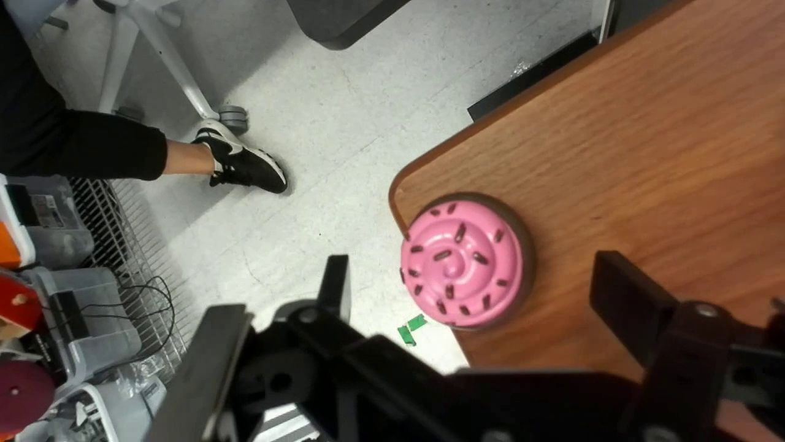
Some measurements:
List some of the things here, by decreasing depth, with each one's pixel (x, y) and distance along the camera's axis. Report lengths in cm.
white wire rack: [129, 242]; 124.5 cm
clear plastic bin: [43, 207]; 115.0 cm
clear plastic bin: [91, 333]; 103.1 cm
white office chair: [131, 17]; 102.5 cm
black sneaker: [240, 164]; 99.5 cm
clear plastic bin: [114, 416]; 99.0 cm

